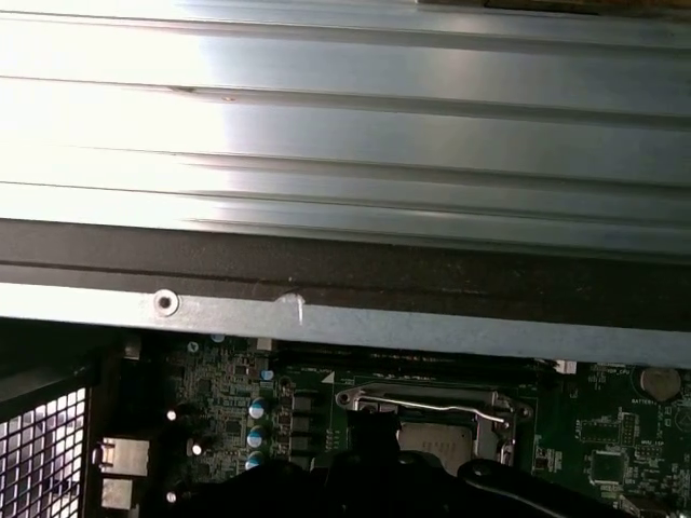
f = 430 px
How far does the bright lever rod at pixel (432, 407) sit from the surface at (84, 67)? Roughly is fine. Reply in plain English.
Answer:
Just about 281mm.
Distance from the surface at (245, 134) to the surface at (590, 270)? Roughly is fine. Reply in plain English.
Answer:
approx 222mm
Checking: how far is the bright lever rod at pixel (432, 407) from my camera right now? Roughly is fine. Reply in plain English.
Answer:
Estimated at 221mm.
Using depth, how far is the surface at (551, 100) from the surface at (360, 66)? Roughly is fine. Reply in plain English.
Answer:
I get 113mm.
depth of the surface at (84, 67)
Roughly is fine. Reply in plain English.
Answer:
The surface at (84, 67) sits about 254mm away.
